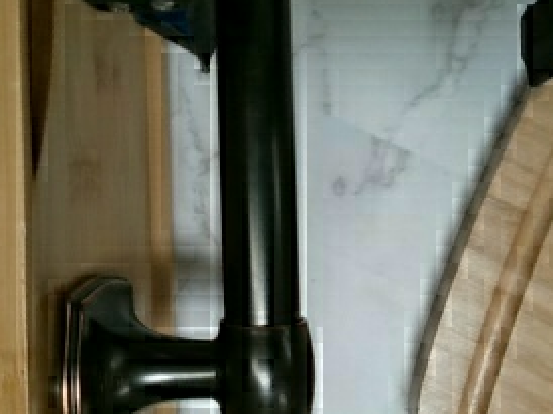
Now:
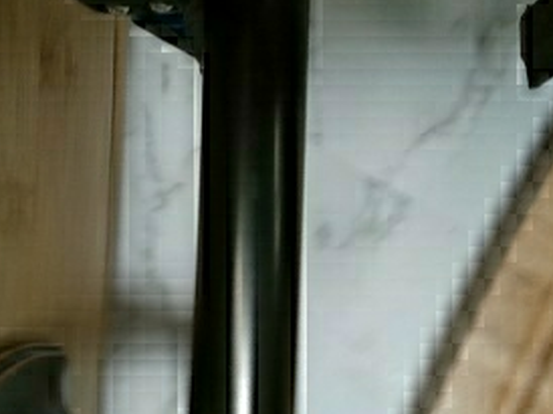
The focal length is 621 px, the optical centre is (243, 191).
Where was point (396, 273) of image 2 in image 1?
[401, 213]
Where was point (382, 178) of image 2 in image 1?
[384, 136]
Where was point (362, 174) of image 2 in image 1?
[367, 134]
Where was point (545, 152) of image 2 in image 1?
[516, 104]
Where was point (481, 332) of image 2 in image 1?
[471, 251]
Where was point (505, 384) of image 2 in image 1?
[493, 291]
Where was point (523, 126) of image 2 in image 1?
[497, 85]
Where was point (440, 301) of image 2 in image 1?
[438, 233]
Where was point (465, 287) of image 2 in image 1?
[457, 220]
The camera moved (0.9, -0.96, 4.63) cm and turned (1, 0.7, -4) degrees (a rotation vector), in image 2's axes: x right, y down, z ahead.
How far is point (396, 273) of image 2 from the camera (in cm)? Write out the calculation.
Match in image 1: (401, 213)
Lens distortion: small
Corrected for the turn = (401, 213) rotated by (-1, -0.7, 4) degrees = (391, 234)
Parallax in y = 234 - 273 = -39 px
Pixels from centre = 234 - 191 = 43 px
Depth = (focal length * move down - pixels from centre * move ahead) / parallax = (621 * (-0.96) - 43 * 4.63) / (-39) = (-596.16 - 199.09) / (-39) = -795.25 / (-39) = 20.4 cm
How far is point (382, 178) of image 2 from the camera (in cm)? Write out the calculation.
Match in image 1: (384, 136)
Lens distortion: small
Corrected for the turn = (384, 136) rotated by (-1, -0.7, 4) degrees = (379, 157)
Parallax in y = 157 - 178 = -21 px
Pixels from centre = 157 - 191 = -34 px
Depth = (focal length * move down - pixels from centre * move ahead) / parallax = (621 * (-0.96) - (-34) * 4.63) / (-21) = (-596.16 - (-157.42)) / (-21) = -438.74 / (-21) = 20.9 cm
